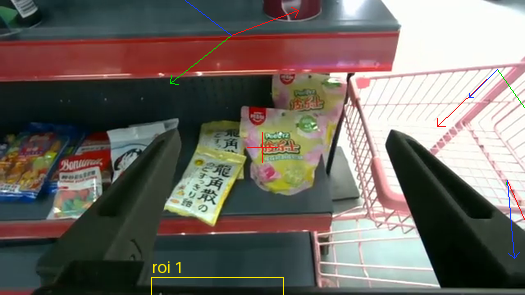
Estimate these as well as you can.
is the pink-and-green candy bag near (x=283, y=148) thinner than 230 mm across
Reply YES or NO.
YES
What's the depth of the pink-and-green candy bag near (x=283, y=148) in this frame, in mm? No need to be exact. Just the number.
556
